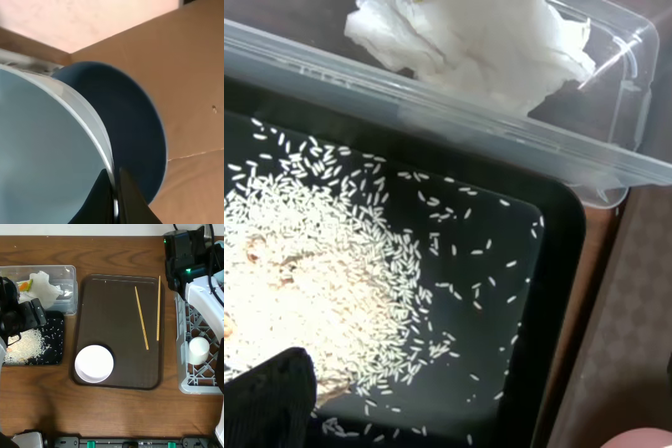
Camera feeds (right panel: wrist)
Input: Identify whether the rice at (301, 286) is left or right of the gripper in the image.
Output: left
Input: Identify whether the black tray at (511, 325) is left or right of the gripper in the image.
Output: right
Input: How far ahead of the fingertips is the black tray at (511, 325), measured along the gripper's pointing direction? Round it.
Output: 5 inches
Input: What's the along-axis gap between the gripper tips and the rice at (301, 286)? Round it.
Output: 5 inches
